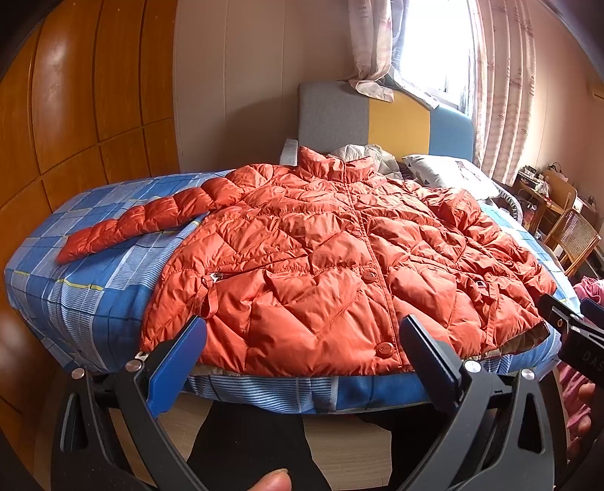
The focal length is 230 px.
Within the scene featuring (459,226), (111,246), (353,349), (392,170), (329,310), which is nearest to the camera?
(353,349)

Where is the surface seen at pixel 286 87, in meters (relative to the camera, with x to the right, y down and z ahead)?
(-0.095, -1.071, 1.244)

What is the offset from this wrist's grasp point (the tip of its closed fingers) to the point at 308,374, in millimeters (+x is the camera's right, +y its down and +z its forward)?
(6, 66, 43)

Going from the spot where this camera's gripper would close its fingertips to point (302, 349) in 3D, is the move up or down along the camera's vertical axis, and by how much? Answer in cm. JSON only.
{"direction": "down", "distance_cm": 4.6}

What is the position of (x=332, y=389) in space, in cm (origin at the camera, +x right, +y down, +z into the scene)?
(3.1, 13.9, 20.6)

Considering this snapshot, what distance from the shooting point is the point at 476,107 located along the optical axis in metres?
0.973

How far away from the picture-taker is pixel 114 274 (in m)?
0.283

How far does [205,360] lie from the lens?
17.9 cm

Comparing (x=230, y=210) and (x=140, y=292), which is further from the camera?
(x=230, y=210)

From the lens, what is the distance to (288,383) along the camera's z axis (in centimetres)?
19.9

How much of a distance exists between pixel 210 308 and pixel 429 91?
5.832 ft

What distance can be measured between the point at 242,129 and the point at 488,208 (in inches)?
59.43

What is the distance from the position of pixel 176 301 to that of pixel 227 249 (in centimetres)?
12.0

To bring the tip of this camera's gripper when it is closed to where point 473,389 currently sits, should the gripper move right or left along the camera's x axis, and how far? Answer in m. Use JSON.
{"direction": "right", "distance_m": 0.055}

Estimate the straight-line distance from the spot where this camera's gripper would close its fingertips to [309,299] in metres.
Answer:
0.099

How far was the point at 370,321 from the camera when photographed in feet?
0.697

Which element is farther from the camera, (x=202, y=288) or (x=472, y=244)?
(x=472, y=244)

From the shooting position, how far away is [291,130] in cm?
141.7

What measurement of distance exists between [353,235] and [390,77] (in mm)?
1272

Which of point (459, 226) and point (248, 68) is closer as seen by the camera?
point (459, 226)

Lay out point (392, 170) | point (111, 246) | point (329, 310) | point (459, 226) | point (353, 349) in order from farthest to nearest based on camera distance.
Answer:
point (392, 170), point (459, 226), point (111, 246), point (329, 310), point (353, 349)

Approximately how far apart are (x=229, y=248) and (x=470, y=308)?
1.066 feet

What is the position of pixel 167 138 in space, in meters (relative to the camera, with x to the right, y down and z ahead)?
(-0.965, -0.819, 1.332)

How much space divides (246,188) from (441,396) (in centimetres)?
46.6

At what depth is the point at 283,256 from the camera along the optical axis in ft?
1.006

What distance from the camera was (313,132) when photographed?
112.5 cm

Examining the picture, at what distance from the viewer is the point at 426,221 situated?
392 mm
